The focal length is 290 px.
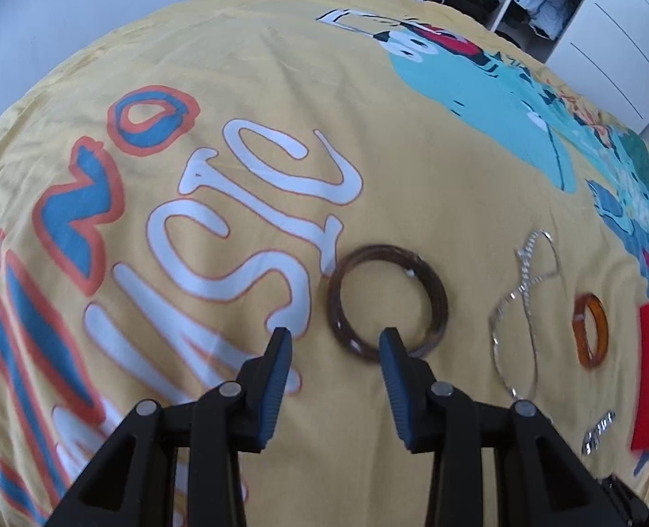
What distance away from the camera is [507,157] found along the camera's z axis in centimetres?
25.0

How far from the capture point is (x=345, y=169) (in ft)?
0.644

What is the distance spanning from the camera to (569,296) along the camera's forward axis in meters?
0.189

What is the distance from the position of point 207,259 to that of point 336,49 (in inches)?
12.20

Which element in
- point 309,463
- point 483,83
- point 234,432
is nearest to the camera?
point 234,432

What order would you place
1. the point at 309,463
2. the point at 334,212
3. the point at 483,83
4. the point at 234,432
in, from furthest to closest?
the point at 483,83, the point at 334,212, the point at 309,463, the point at 234,432

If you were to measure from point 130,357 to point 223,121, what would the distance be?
0.176m

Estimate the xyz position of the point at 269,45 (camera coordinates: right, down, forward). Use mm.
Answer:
(-67, -254, 261)

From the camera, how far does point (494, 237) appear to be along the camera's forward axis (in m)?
0.198

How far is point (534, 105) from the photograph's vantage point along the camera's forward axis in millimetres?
370

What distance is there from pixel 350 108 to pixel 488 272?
0.179 m

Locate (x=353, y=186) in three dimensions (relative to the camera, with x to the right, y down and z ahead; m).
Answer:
(0.020, -0.053, 0.192)

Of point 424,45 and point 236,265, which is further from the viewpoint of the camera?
point 424,45

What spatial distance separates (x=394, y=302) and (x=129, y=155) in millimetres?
214

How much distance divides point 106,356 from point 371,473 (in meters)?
0.144

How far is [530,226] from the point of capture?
21.2cm

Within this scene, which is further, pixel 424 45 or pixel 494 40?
pixel 494 40

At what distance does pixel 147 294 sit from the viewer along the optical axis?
0.130 meters

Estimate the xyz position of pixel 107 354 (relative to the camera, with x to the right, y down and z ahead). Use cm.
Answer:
(-10.7, 4.5, 10.7)

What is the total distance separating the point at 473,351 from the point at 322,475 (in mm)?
116

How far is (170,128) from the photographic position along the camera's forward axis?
183mm

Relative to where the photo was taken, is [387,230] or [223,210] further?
[387,230]

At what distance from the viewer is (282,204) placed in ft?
0.566
